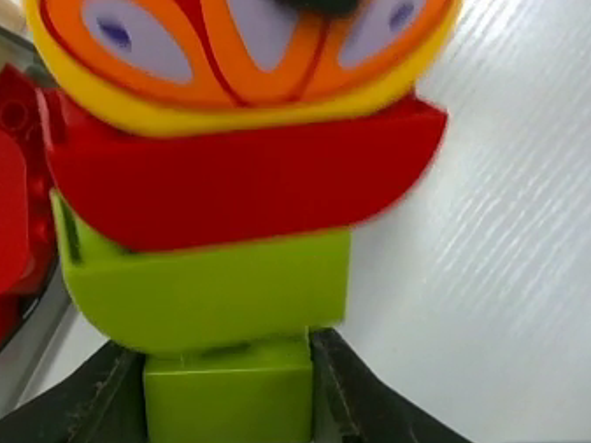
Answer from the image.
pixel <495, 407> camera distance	0.28 metres
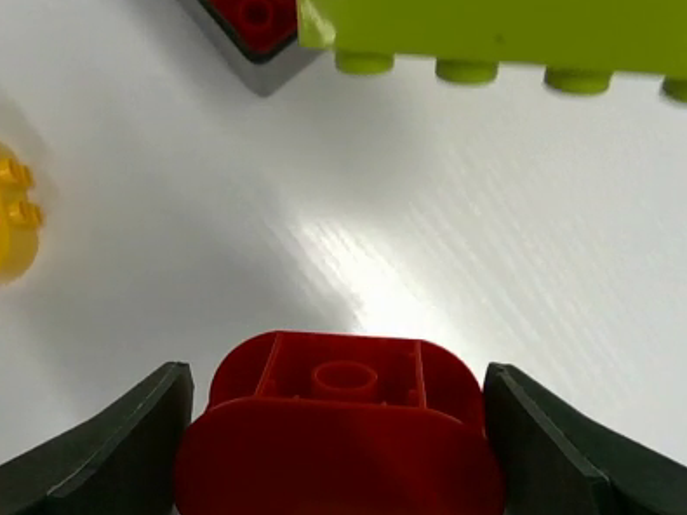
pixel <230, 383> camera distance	0.15 metres
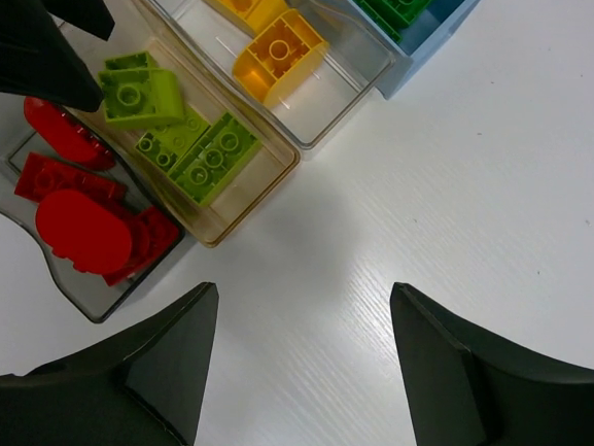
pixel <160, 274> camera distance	0.31 metres
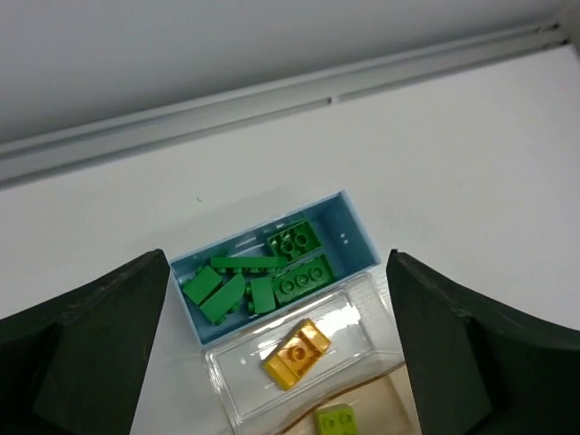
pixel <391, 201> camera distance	0.46 metres
